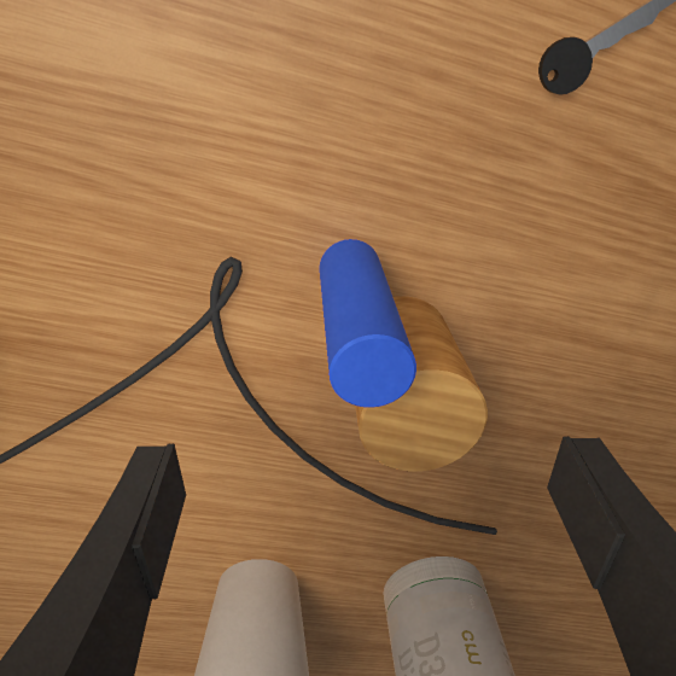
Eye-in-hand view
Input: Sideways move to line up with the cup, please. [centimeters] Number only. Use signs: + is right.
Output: -5.0
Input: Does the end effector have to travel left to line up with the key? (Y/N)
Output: N.
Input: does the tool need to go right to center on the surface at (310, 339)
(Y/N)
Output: N.
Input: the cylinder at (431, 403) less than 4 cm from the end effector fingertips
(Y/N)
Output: N.
